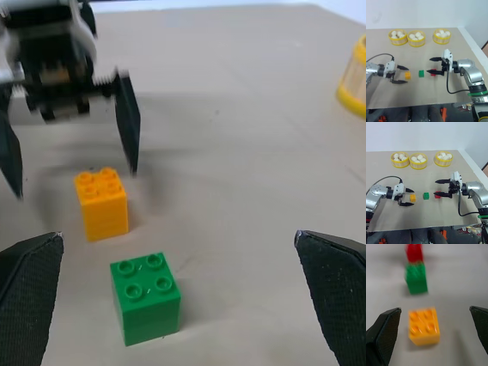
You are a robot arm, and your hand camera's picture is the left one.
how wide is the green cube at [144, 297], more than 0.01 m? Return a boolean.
True
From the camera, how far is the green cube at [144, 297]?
The green cube at [144, 297] sits about 0.168 m away.
